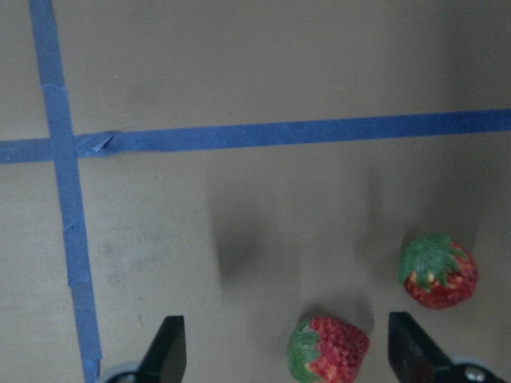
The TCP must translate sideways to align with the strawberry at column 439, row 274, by 2.4in to the right.
